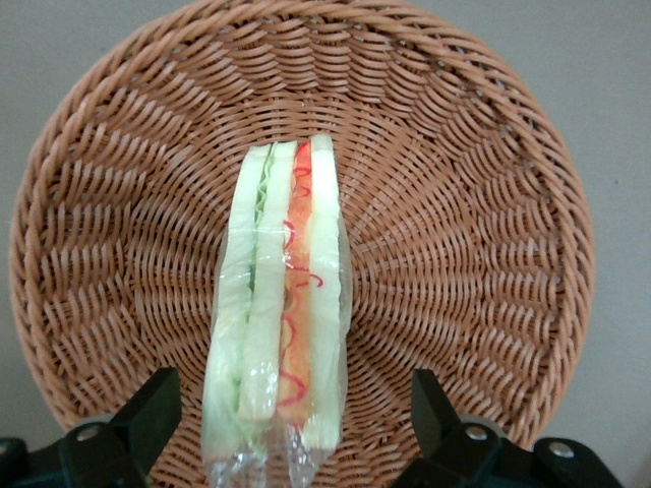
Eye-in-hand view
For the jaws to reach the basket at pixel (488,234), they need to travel 10.9 cm right, 4.9 cm up and 8.1 cm forward.
